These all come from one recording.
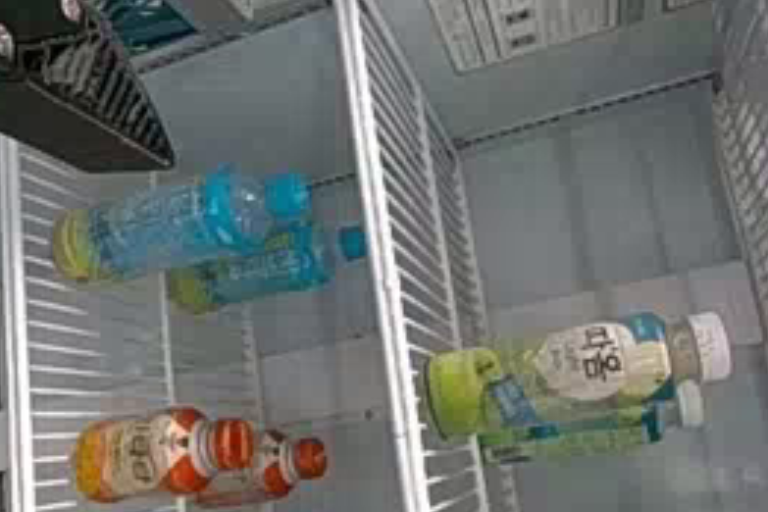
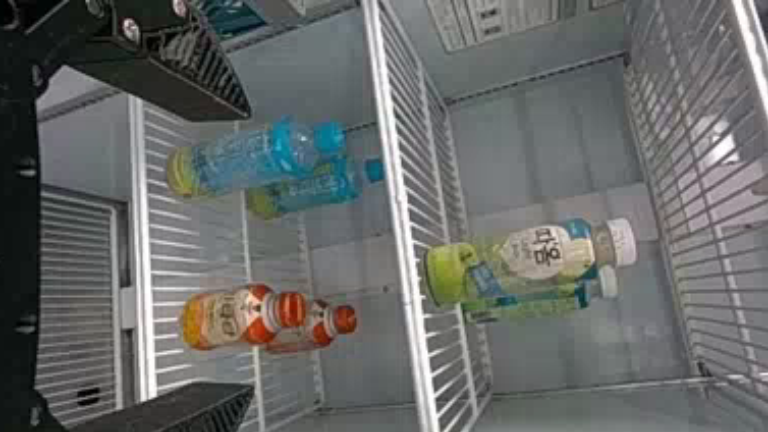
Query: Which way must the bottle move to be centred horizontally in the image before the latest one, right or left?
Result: Left
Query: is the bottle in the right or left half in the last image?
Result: Right
